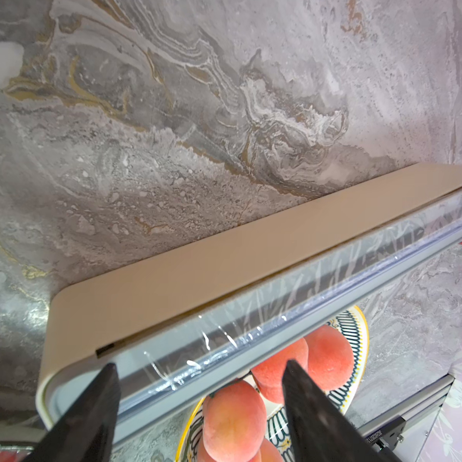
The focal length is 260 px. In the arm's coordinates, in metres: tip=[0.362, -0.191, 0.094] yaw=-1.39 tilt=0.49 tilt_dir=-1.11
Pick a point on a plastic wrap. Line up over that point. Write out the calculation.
Plastic wrap: at (221, 339)
Where the gripper would land: (182, 339)
Offset right in the image ≈ 0.019 m
Offset up in the image ≈ -0.008 m
Image right, in the arm's axes = (cos(yaw), sin(yaw)) = (cos(-1.39), sin(-1.39)) = (0.180, -0.984)
Image up, in the arm's axes = (-sin(yaw), cos(yaw)) = (0.984, 0.180)
Move = offset right × image right + offset up × image up = 0.019 × (0.180, -0.984) + (-0.008) × (0.984, 0.180) = (-0.004, -0.020) m
Goal = tip + move = (0.362, -0.191) + (-0.004, -0.020) = (0.358, -0.211) m
Length of the move = √((-0.004)² + (-0.020)²) = 0.02040 m
Lined up before moving (within 0.02 m)? 0.02040 ≥ 0.02, so no
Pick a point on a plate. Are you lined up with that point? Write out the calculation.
Plate: at (350, 321)
Where the gripper would land: (182, 339)
Offset right in the image ≈ 0.180 m
Offset up in the image ≈ -0.080 m, ignoring height (the point only appears above the landing spot because of the viewpoint)
Image right, in the arm's axes = (cos(yaw), sin(yaw)) = (cos(-1.39), sin(-1.39)) = (0.180, -0.984)
Image up, in the arm's axes = (-sin(yaw), cos(yaw)) = (0.984, 0.180)
Move = offset right × image right + offset up × image up = 0.180 × (0.180, -0.984) + (-0.080) × (0.984, 0.180) = (-0.046, -0.192) m
Goal = tip + move = (0.362, -0.191) + (-0.046, -0.192) = (0.316, -0.383) m
Length of the move = √((-0.046)² + (-0.192)²) = 0.197 m
Lined up (within 0.02 m)? 0.197 ≥ 0.02, so no
